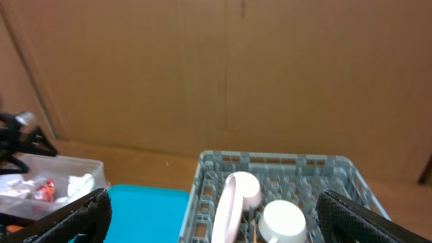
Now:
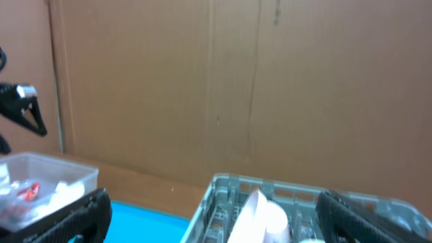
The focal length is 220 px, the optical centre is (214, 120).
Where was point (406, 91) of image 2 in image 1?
[351, 74]
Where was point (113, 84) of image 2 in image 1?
[92, 76]
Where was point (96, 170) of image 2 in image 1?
[100, 162]
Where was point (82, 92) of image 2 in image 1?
[61, 83]
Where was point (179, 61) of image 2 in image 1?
[155, 52]
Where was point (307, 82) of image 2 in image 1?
[273, 68]
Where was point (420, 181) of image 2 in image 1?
[357, 140]
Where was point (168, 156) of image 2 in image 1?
[158, 135]
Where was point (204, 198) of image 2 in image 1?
[196, 176]
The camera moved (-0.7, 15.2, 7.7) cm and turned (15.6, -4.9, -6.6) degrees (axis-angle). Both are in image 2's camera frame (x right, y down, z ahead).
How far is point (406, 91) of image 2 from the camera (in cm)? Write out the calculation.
Same point in image 1: (351, 74)
Lens distortion: small
Corrected for the turn = (351, 74) rotated by (-15.6, 4.9, 6.6) degrees = (378, 151)
Parallax in y = 151 − 91 = 60 px
Pixels from centre = 151 − 120 = 31 px
Depth = (focal length × move down − pixels from centre × move ahead) / parallax = (220 × 15.2 − 31 × 7.7) / 60 = (3344 − 238.7) / 60 = 3105.3 / 60 = 51.8 cm
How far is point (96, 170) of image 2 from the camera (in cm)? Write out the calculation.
Same point in image 1: (100, 162)
Lens distortion: small
Corrected for the turn = (100, 162) rotated by (-15.6, 4.9, 6.6) degrees = (107, 212)
Parallax in y = 212 − 170 = 42 px
Pixels from centre = 212 − 120 = 92 px
Depth = (focal length × move down − pixels from centre × move ahead) / parallax = (220 × 15.2 − 92 × 7.7) / 42 = (3344 − 708.4) / 42 = 2635.6 / 42 = 62.8 cm
